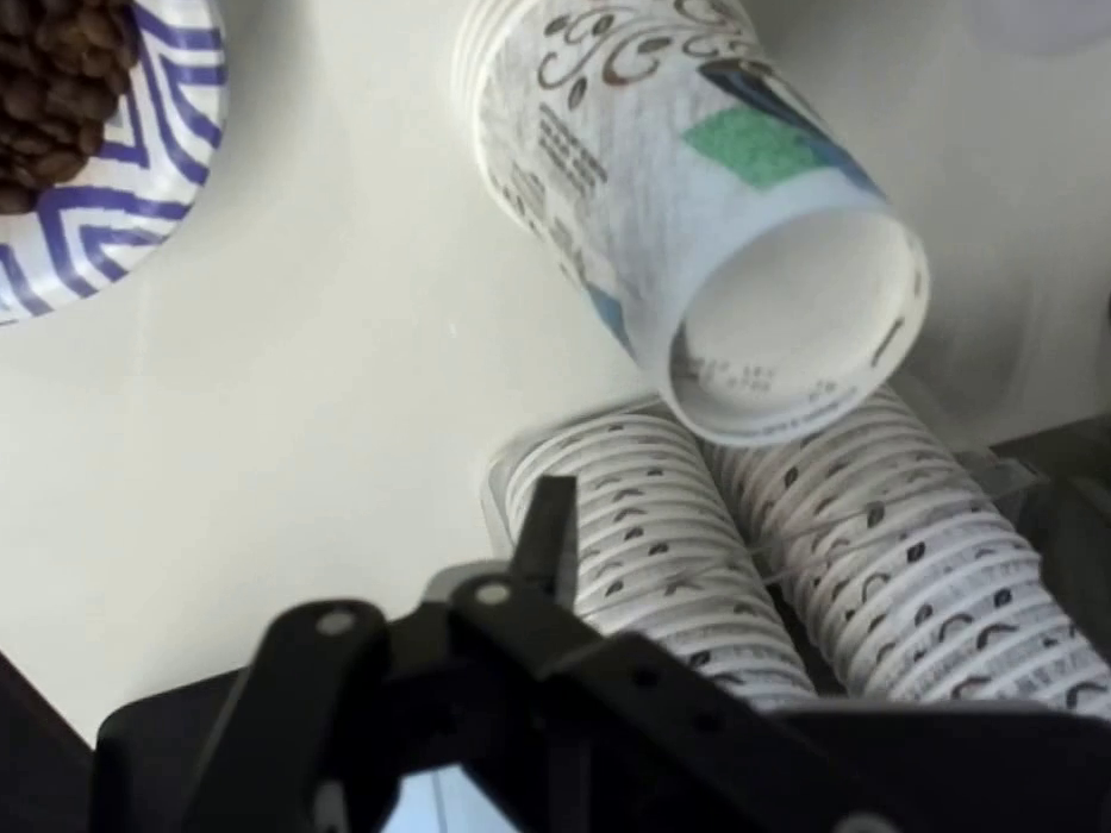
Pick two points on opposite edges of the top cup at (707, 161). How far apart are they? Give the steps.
Real size: about 6.3 cm
Edges: (565, 271), (795, 95)
Size in the image = sqrt((795 - 565)^2 + (271 - 95)^2) = 290 px
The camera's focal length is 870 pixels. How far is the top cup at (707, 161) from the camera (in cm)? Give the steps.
Distance = focal length * real size / size in the image = 870 * 6.3 / 290 = 18.9 cm
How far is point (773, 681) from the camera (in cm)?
28.6
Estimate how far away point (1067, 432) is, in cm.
51.6
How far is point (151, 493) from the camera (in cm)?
31.8
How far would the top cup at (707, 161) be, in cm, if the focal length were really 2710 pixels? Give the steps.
Distance = focal length * real size / size in the image = 2710 * 6.3 / 290 = 58.9 cm
